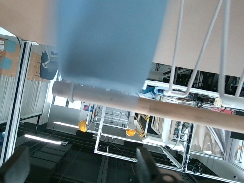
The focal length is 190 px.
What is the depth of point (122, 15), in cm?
12.4
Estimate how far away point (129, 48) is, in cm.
12.7
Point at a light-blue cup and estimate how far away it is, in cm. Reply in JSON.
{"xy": [107, 27], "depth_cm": 12.7}
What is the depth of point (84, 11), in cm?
12.8
